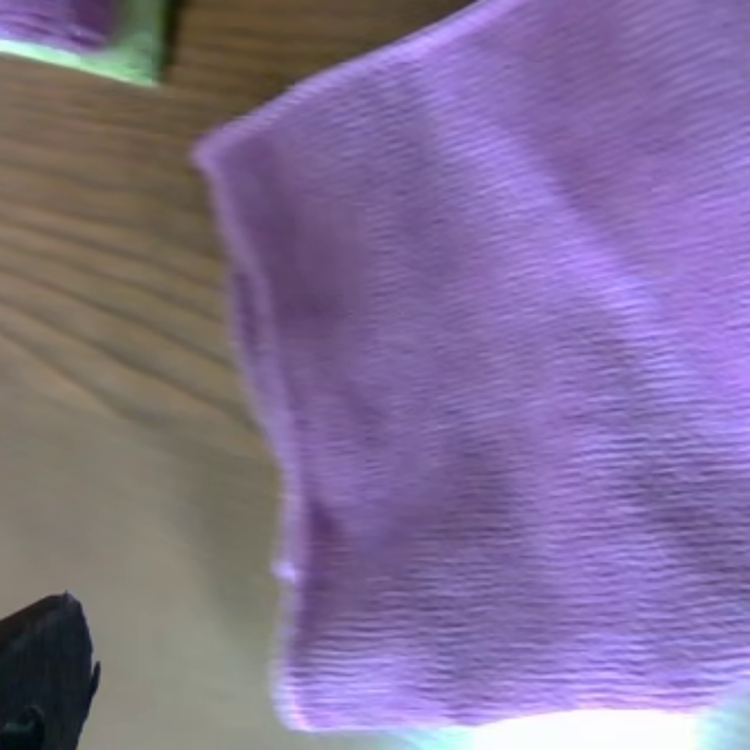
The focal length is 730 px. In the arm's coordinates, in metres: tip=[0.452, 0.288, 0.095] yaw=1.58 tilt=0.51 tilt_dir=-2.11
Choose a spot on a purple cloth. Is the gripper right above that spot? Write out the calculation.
Purple cloth: at (550, 344)
Spot straight below the gripper: (584, 485)
Gap right in the image ≈ -0.012 m
Gap up in the image ≈ 0.032 m
Image right, in the arm's axes = (cos(yaw), sin(yaw)) = (cos(1.58), sin(1.58)) = (-0.009, 1.000)
Image up, in the arm's axes = (-sin(yaw), cos(yaw)) = (-1.000, -0.009)
Move = gap right · image right + gap up · image up = -0.012 · (-0.009, 1.000) + 0.032 · (-1.000, -0.009) = (-0.032, -0.012) m
Target = tip + move = (0.452, 0.288) + (-0.032, -0.012) = (0.420, 0.276) m
Length of the move = √((-0.032)² + (-0.012)²) = 0.034 m
Lined up (within 0.02 m)? 0.034 ≥ 0.02, so no
